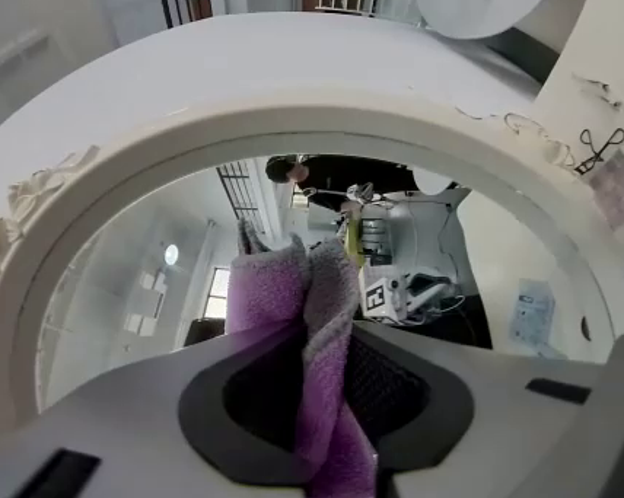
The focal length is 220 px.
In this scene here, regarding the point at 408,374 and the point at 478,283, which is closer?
the point at 408,374

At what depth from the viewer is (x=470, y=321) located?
532 millimetres

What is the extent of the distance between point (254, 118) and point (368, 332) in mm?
205

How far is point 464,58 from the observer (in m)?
0.528

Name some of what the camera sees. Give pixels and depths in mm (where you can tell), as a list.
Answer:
- cloth [312,345]: 96 mm
- mirror [131,300]

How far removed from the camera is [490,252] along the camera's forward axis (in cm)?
53.2

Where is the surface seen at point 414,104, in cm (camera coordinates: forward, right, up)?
(19.8, 11.5, 15.9)

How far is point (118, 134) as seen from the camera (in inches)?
6.24

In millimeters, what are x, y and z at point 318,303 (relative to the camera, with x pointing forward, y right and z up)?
(106, 3, -27)

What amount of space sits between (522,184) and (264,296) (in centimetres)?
27.7

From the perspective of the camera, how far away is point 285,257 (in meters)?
0.106

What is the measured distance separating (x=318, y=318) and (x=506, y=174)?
24.9 cm

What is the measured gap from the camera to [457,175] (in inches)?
8.64

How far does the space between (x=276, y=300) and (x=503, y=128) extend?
0.343m

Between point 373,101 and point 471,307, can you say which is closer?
point 373,101

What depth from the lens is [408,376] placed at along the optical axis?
0.218ft

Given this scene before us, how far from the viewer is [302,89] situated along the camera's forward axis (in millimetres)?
200

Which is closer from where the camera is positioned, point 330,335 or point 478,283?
point 330,335
